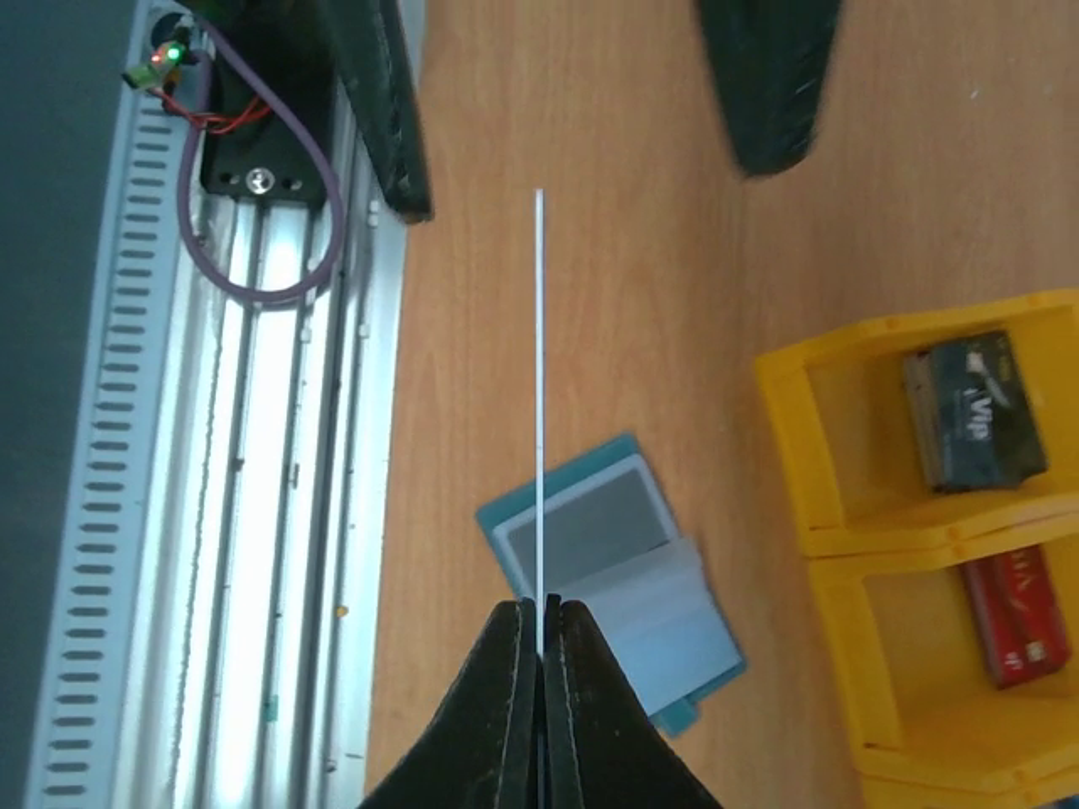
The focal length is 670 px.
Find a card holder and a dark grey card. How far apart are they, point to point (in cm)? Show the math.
Card holder: pixel (616, 567), depth ≈ 37.3 cm
Dark grey card: pixel (975, 410), depth ≈ 39.5 cm
Gap across the image ≈ 23.6 cm
Depth gap = 39.5 − 37.3 = 2.2 cm
Straight-line distance = √(gap across the image² + depth gap²) = √(23.6² + 2.2²) = 23.7 cm
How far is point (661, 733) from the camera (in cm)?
36.3
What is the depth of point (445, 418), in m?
0.390
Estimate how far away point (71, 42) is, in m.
0.388
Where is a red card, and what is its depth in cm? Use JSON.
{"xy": [1017, 616], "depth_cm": 40.4}
